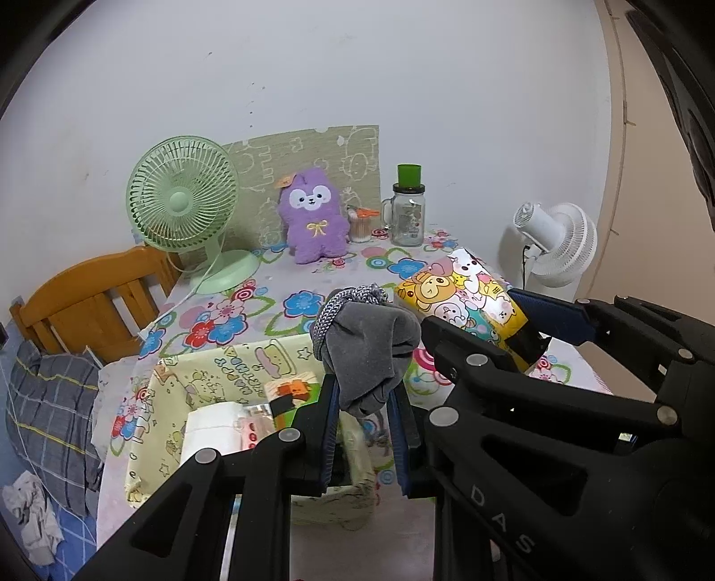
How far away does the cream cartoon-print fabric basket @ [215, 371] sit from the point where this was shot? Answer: 25.0 centimeters
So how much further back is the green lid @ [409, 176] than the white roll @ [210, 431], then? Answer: 31.4 centimeters
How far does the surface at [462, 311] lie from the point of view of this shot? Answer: 12.1 centimeters
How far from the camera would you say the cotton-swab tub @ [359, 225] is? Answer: 63.3 centimeters
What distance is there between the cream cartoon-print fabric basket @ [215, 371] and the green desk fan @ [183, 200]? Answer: 30.3 centimeters
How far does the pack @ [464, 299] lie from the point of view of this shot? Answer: 12.7 centimeters
